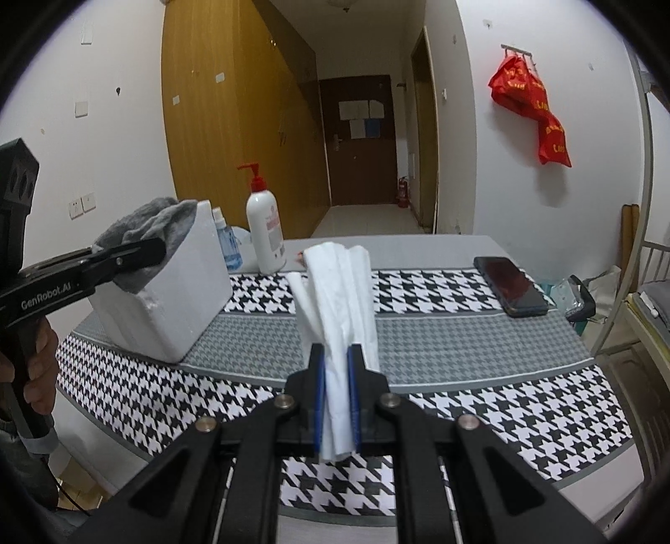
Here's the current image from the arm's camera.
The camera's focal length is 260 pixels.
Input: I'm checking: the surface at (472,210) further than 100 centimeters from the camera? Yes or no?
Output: yes
